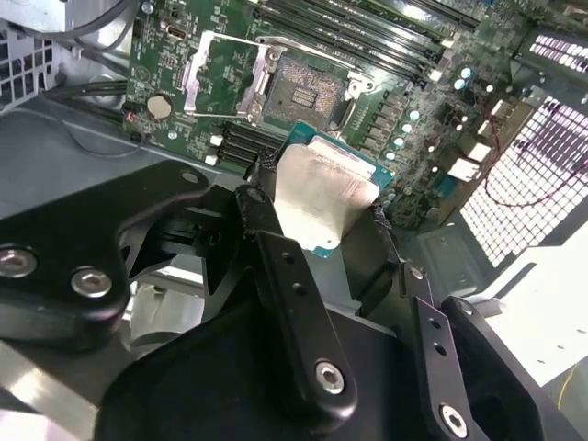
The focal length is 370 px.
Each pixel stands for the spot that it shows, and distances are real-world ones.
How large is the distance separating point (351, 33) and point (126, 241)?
0.850ft

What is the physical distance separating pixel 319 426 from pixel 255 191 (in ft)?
0.240

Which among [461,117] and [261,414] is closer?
[261,414]

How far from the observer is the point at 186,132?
0.328 metres

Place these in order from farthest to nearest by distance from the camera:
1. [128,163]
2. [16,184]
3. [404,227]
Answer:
1. [404,227]
2. [128,163]
3. [16,184]

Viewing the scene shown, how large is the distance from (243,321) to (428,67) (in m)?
0.274

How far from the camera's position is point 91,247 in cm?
6.6

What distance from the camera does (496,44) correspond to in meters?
0.279

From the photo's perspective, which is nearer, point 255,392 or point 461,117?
point 255,392

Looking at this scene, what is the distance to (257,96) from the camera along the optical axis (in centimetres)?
30.1

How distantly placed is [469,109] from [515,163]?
0.204 feet

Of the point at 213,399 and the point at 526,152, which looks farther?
the point at 526,152

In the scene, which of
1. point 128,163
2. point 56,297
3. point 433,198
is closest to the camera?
point 56,297

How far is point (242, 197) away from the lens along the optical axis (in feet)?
0.358

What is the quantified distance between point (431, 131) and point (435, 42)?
75 mm

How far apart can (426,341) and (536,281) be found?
208 millimetres

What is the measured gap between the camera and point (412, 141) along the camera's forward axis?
32.7 centimetres

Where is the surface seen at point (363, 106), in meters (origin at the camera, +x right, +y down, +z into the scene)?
(0.060, -0.096, 0.310)

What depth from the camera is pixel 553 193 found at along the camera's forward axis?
23.5 centimetres

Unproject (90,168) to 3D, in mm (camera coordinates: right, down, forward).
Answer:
(-156, -39, 281)

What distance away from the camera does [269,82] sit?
0.973ft

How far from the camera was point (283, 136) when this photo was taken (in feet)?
1.068

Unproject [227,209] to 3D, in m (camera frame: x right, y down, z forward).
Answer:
(-0.019, -0.003, 0.109)
